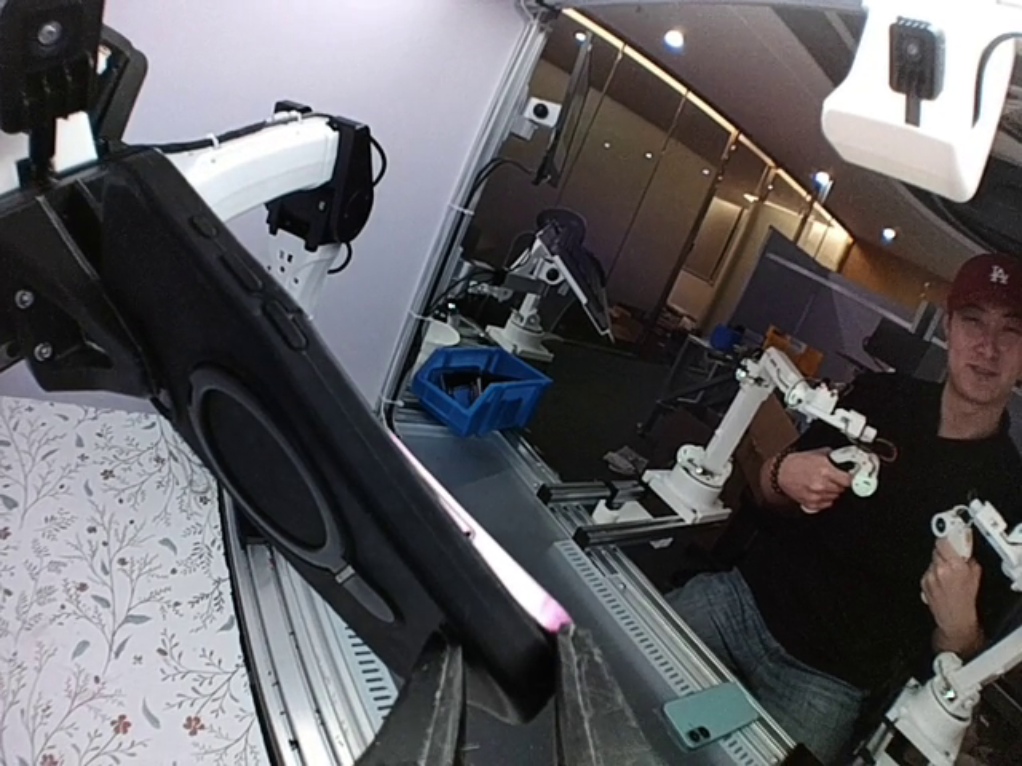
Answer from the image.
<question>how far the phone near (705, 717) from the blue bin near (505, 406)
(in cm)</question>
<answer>About 64.8 cm, straight-line.</answer>
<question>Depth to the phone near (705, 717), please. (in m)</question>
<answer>About 0.537 m.</answer>
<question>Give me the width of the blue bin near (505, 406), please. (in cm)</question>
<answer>About 23.7 cm, judging by the image.</answer>
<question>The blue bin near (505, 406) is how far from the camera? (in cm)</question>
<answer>About 102.4 cm.</answer>
